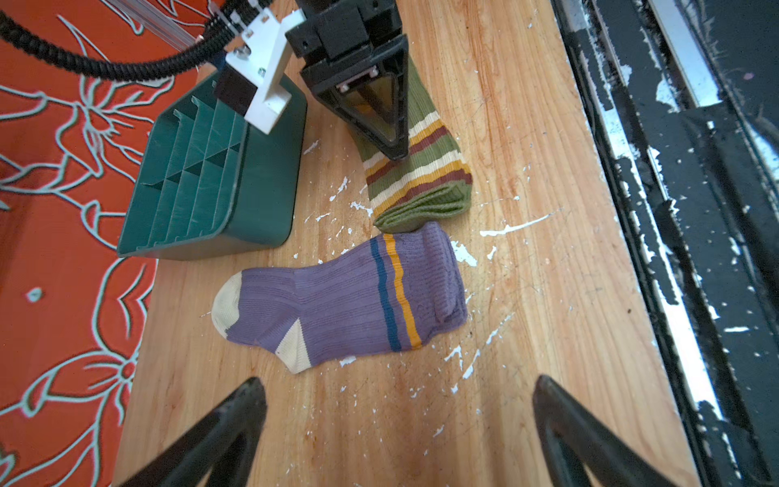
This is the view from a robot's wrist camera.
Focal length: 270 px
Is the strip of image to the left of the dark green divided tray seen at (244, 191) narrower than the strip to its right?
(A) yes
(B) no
(A)
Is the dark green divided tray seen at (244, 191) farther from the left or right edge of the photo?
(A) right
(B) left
(A)
